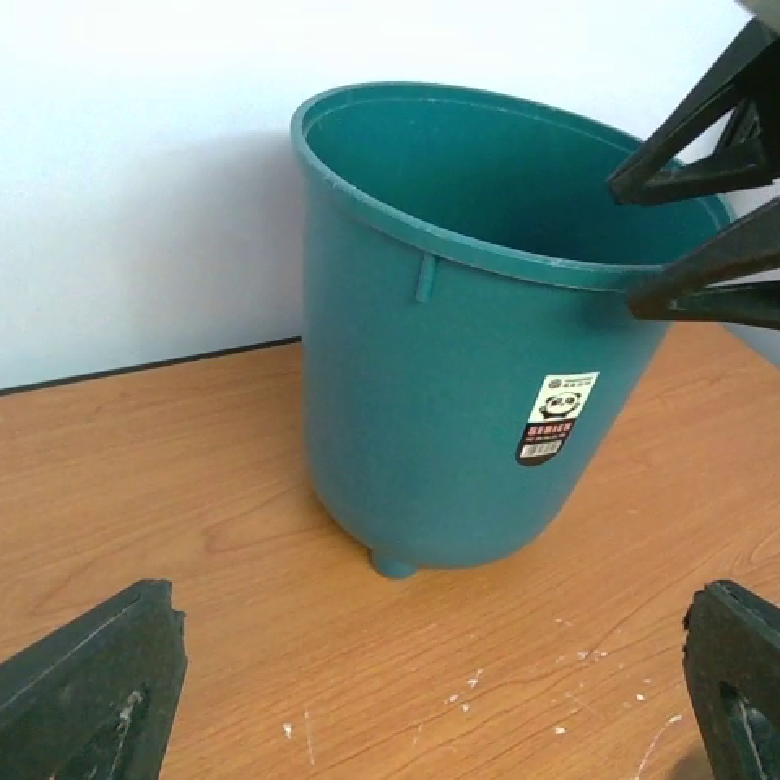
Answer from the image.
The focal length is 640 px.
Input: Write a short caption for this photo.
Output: Robot gripper tilting a teal bin
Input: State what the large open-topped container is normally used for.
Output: It is normally used for holding rubbish until it is thrown out.
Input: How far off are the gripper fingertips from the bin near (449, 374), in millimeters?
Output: 220 mm.
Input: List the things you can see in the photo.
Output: A teal plastic bin with a panda sticker, black gripper fingers, a wood-grain surface with white specks, and a pale wall.
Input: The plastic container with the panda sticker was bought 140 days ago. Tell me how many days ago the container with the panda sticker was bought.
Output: It was bought 140 days ago.
